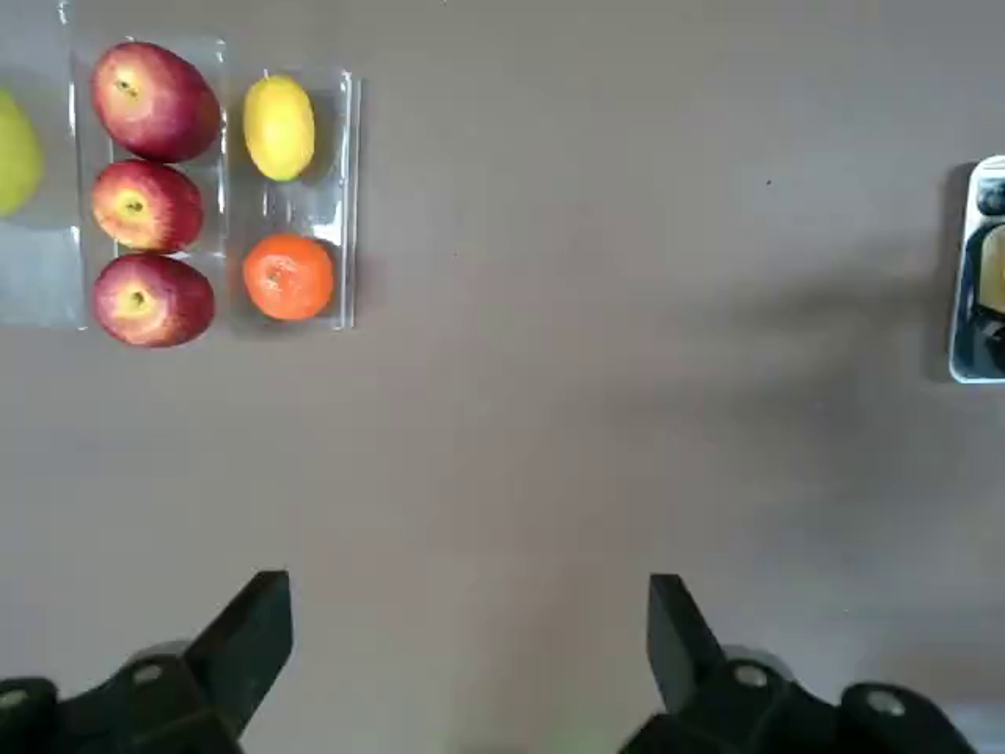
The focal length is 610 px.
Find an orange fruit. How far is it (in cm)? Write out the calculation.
Pixel: (291, 277)
Opposite edges: (244, 277), (335, 277)
Size in pixels = 335 - 244 = 91 px
Real size ≈ 7.5 cm
Depth = focal length * real size / size in pixels = 610 * 7.5 / 91 = 50.3 cm
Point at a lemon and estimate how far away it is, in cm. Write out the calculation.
Pixel: (281, 129)
Opposite edges: (278, 74), (278, 181)
Size in pixels = 181 - 74 = 107 px
Real size ≈ 8.3 cm
Depth = focal length * real size / size in pixels = 610 * 8.3 / 107 = 47.3 cm
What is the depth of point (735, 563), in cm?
62.9
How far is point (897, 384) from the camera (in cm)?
58.5
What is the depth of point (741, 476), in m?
0.61
